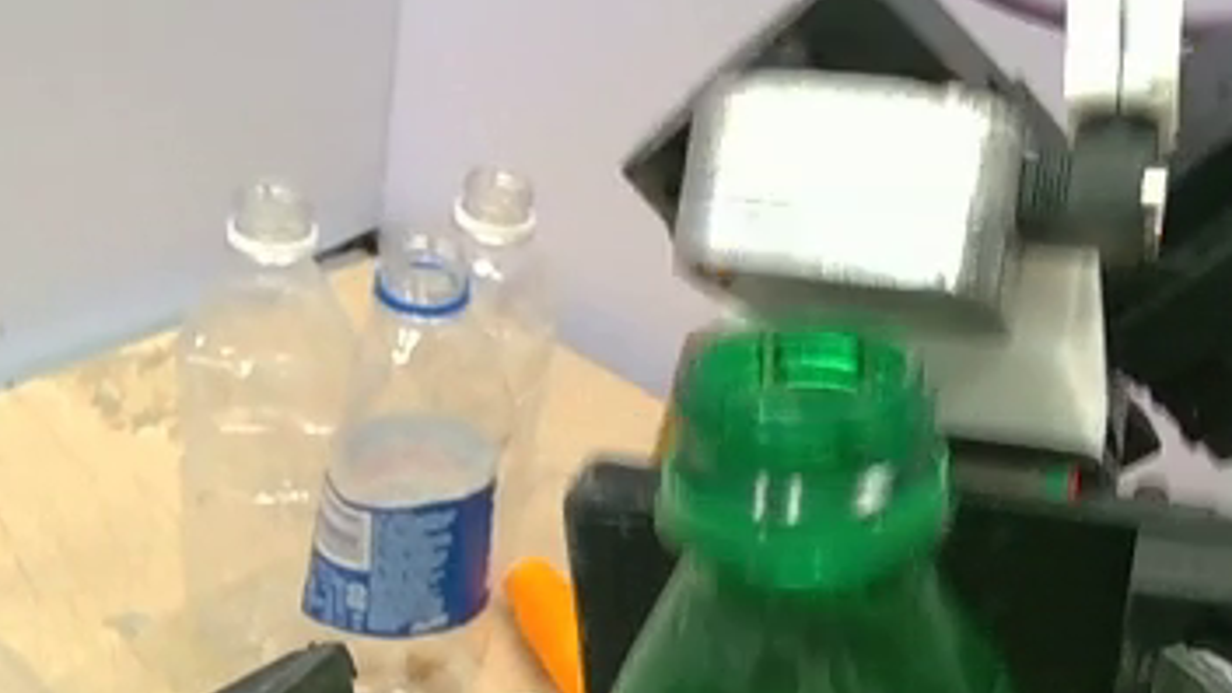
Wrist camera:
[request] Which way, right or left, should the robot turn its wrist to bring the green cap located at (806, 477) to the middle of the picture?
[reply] right
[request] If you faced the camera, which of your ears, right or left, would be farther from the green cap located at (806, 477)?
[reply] right
